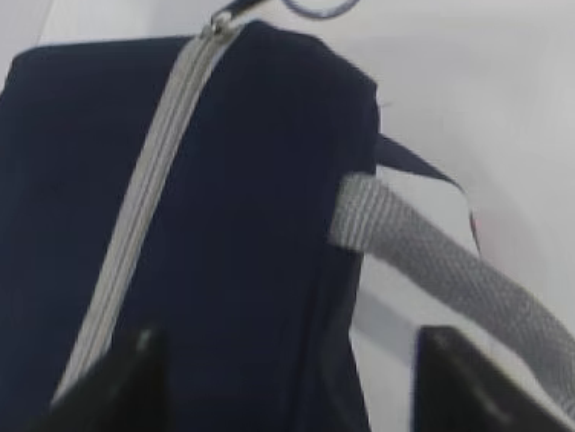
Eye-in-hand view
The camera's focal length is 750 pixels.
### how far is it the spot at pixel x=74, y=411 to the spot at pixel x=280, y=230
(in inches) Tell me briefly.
Estimated: 3.1 in.

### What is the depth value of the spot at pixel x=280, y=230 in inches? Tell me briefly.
Looks like 6.5 in.

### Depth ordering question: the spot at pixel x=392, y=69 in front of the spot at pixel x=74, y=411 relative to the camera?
no

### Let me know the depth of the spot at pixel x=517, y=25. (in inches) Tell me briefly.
Somewhere near 15.2 in.

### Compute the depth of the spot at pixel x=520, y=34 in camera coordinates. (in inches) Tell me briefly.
Maybe 15.1 in.

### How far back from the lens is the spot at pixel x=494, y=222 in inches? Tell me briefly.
14.4 in from the camera.

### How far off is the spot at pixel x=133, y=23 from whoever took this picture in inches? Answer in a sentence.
I'd say 21.8 in.

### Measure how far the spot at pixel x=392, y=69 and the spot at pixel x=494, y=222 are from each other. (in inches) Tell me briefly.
~4.3 in

